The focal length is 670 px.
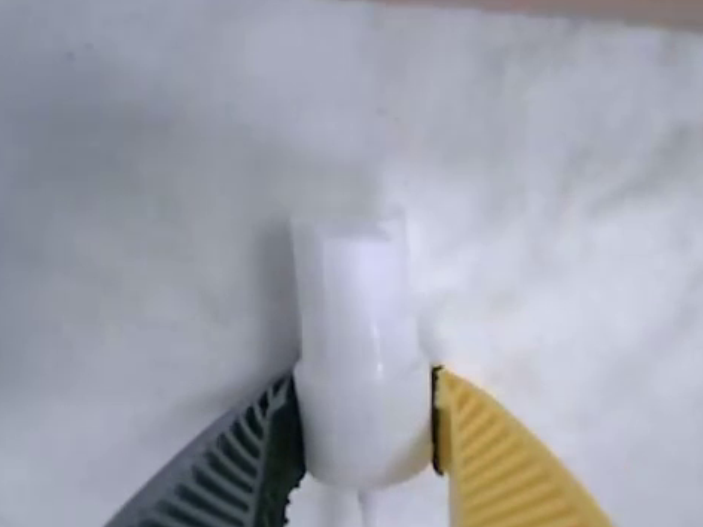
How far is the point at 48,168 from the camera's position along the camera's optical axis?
117mm

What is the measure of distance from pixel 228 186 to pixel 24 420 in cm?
6.3

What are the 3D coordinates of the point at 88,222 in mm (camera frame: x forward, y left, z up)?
(121, 46, 7)

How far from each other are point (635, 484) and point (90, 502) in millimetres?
115

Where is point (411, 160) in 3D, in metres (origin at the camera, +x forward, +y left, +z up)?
(0.118, -0.011, 0.018)

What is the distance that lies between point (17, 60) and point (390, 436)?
0.282 ft

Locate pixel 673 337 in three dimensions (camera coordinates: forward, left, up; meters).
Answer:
(0.129, -0.063, -0.014)

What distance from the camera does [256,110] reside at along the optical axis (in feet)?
0.376

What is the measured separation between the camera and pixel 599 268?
0.412ft

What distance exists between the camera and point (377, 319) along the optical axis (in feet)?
0.367

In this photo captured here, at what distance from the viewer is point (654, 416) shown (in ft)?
0.441

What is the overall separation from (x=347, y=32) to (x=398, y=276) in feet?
0.135

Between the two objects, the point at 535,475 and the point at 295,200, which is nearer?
the point at 535,475

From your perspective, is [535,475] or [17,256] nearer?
[535,475]

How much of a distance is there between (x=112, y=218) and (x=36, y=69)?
0.026 metres

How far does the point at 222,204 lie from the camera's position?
0.395 feet

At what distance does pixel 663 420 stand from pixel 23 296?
0.127 meters

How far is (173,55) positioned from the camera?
111 mm

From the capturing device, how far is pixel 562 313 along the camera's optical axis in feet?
0.423

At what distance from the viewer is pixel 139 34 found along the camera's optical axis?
0.360 ft
